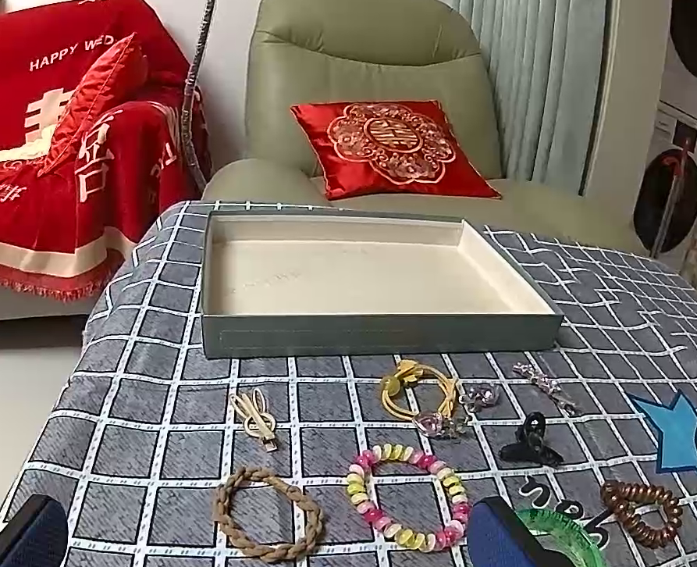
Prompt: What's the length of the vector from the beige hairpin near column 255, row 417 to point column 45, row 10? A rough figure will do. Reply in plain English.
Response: Just about 1652 mm.

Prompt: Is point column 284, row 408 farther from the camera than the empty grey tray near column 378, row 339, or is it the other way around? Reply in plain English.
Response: Farther: the empty grey tray near column 378, row 339

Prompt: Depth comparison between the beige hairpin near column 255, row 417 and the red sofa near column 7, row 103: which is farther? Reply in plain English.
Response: The red sofa, it's more distant.

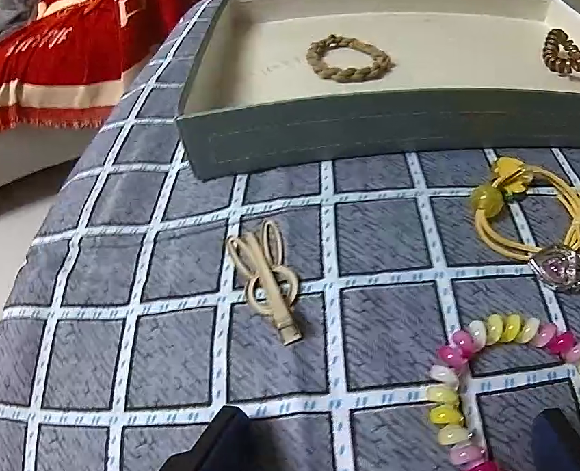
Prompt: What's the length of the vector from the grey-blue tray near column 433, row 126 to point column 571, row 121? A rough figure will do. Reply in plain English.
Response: Just about 73 mm.

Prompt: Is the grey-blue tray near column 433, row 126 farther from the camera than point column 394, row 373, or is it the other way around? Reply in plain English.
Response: Farther: the grey-blue tray near column 433, row 126

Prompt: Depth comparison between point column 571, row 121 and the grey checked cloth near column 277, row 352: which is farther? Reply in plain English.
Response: Point column 571, row 121, it's more distant.

